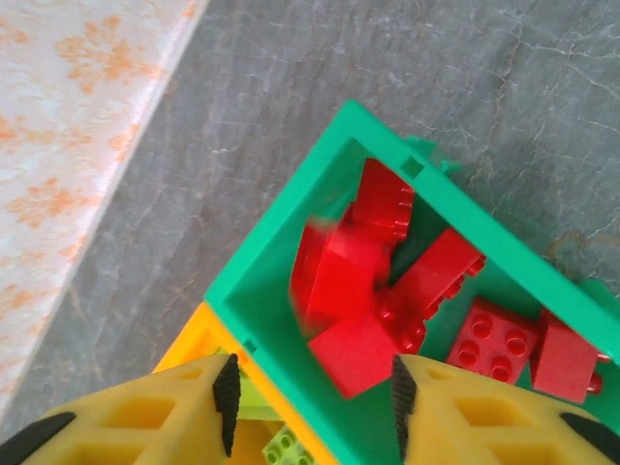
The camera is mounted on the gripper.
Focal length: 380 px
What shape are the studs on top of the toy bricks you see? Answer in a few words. Round, like short cylinders.
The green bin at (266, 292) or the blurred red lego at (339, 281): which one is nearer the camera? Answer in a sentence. Comparing how far the green bin at (266, 292) and the blurred red lego at (339, 281) are from the camera, the nearer is the blurred red lego.
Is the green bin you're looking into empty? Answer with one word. No
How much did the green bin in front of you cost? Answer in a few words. Can't tell from the photo.
